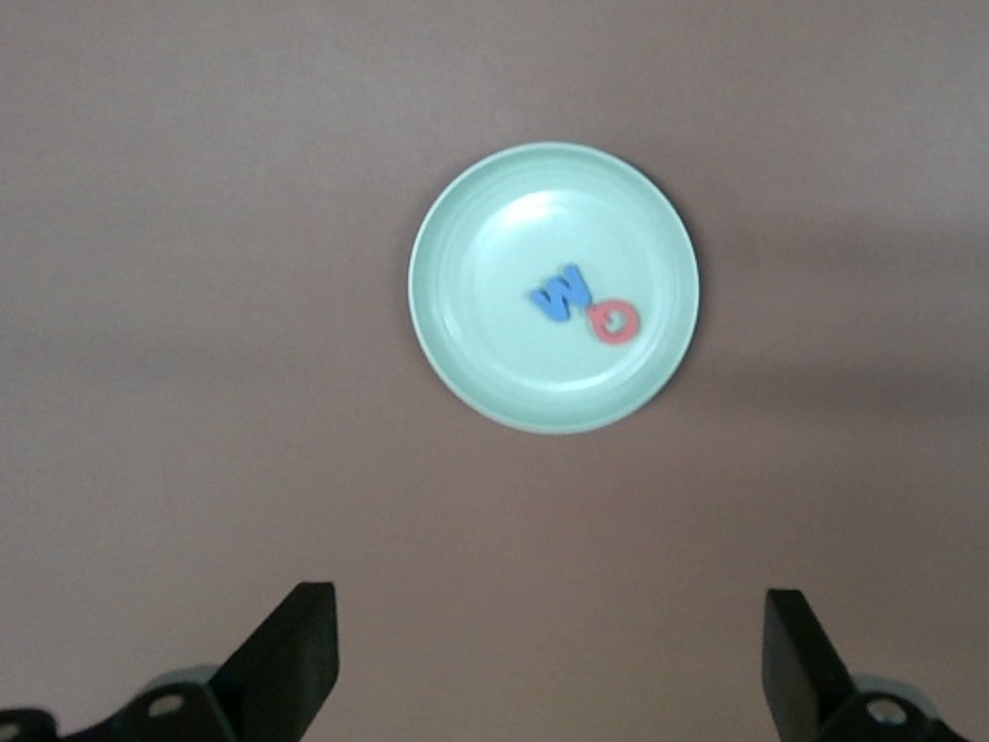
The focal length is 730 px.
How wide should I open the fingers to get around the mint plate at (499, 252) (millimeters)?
200 mm
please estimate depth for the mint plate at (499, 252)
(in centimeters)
51.1 cm
